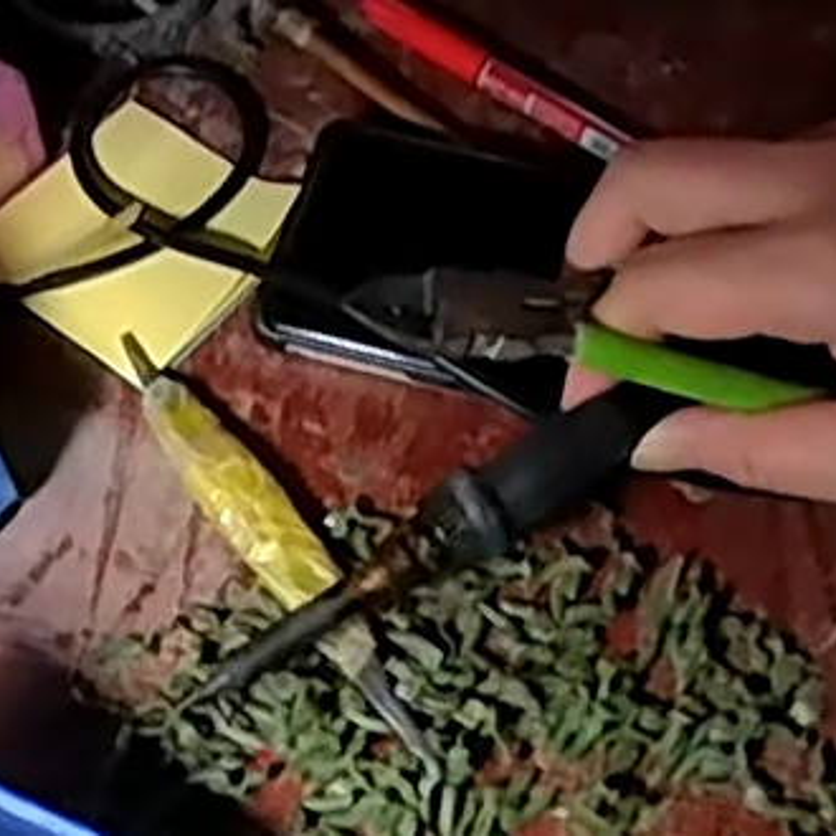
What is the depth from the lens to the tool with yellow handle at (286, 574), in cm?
39.1
